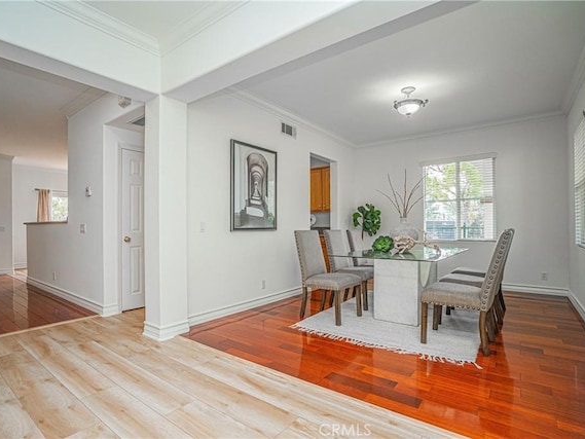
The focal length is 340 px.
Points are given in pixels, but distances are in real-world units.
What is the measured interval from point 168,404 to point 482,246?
517 cm

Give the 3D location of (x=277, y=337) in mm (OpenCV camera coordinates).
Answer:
(-144, 1085, 3073)

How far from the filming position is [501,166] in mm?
5327

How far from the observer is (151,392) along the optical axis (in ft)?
6.77

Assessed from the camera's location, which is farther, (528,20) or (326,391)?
(528,20)

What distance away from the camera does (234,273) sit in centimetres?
397

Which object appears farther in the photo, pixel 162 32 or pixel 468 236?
pixel 468 236

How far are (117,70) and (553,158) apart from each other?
5686 mm

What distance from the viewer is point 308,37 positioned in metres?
2.13

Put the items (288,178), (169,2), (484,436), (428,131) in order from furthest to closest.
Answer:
(428,131)
(288,178)
(169,2)
(484,436)

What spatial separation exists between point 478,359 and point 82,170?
15.8 ft

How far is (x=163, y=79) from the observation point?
3007 millimetres

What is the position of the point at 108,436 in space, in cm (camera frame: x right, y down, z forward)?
(-91, 107, 163)

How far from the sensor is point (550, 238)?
4.99 m

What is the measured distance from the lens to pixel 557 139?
4953mm

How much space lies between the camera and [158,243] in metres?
3.05

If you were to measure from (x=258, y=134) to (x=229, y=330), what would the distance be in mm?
2466

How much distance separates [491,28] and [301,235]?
100 inches

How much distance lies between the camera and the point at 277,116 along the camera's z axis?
4.66 meters

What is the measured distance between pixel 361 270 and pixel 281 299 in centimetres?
123

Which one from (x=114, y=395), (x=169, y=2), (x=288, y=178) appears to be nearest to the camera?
(x=114, y=395)

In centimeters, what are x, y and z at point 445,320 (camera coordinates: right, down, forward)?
(163, 107, 362)

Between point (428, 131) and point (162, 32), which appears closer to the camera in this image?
point (162, 32)
